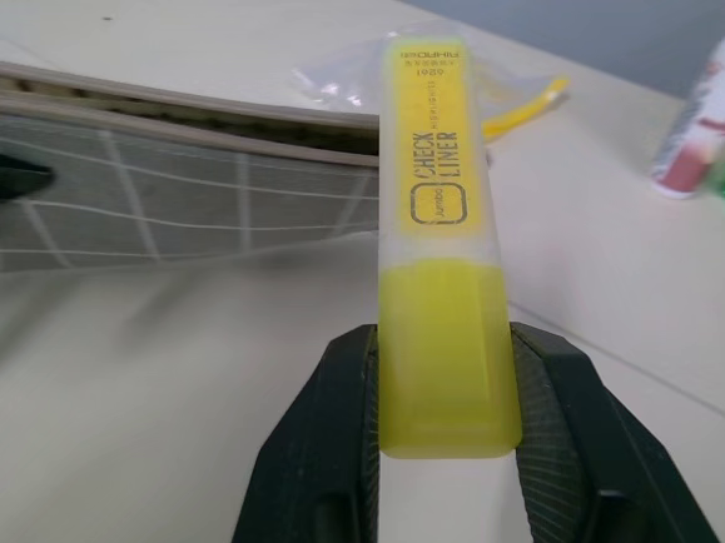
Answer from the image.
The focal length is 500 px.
the stubby yellow pen, width
2.5 cm
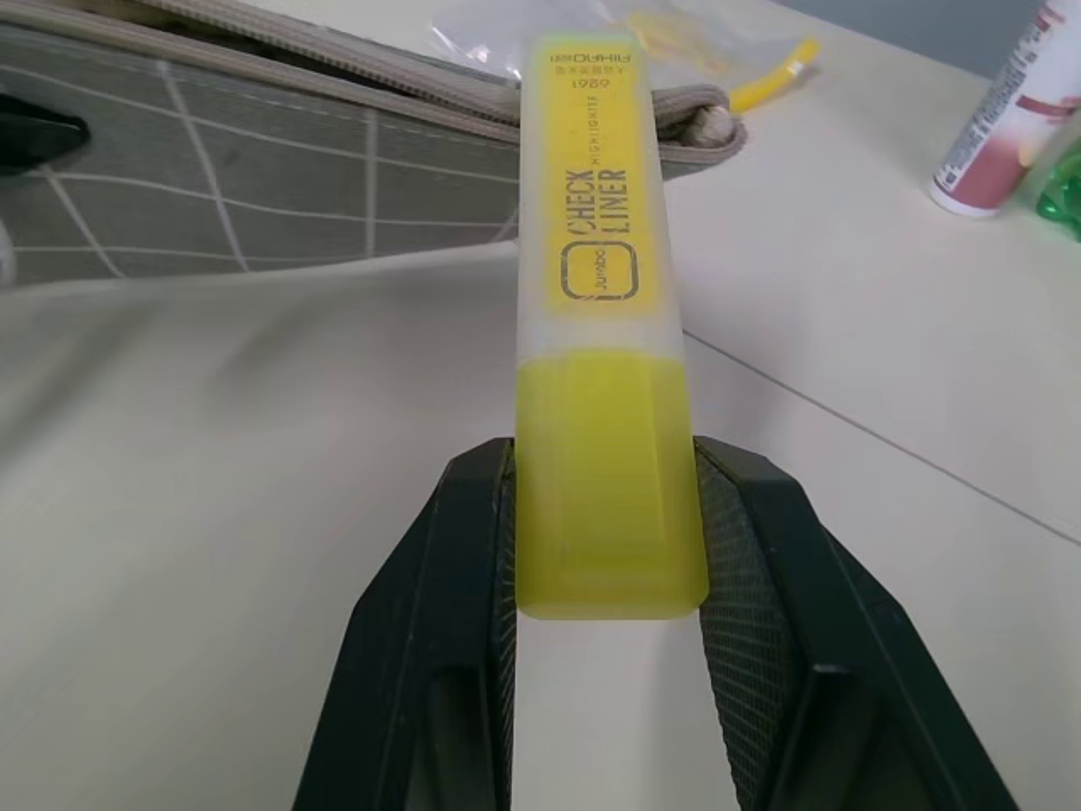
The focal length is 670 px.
the highlighter, width
2.5 cm
